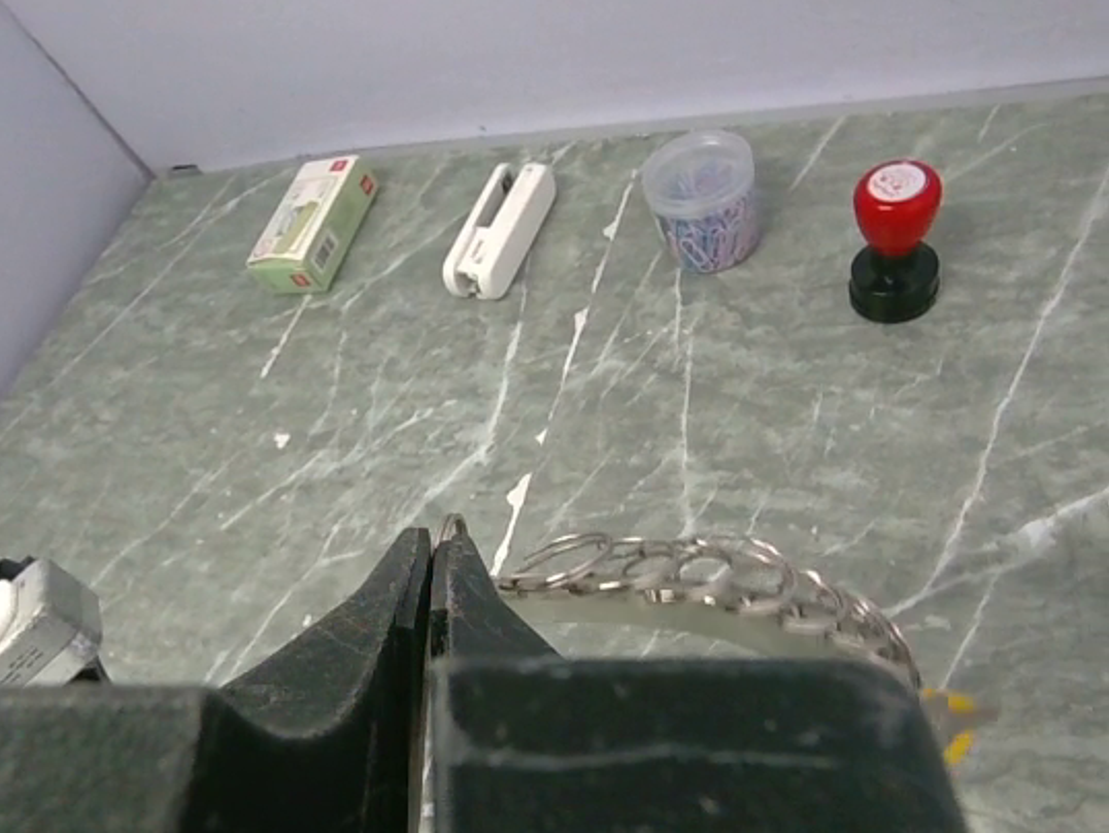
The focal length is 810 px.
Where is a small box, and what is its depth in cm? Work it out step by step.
Location: (299, 250)
Endpoints: (279, 291), (346, 156)
Size in pixels = √((346 - 279)² + (291 - 156)²) = 151 px
Real size ≈ 11.7 cm
Distance = focal length · real size / size in pixels = 810 · 11.7 / 151 = 62.8 cm
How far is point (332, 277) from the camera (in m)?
0.601
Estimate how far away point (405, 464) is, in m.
0.480
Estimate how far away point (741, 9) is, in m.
0.495
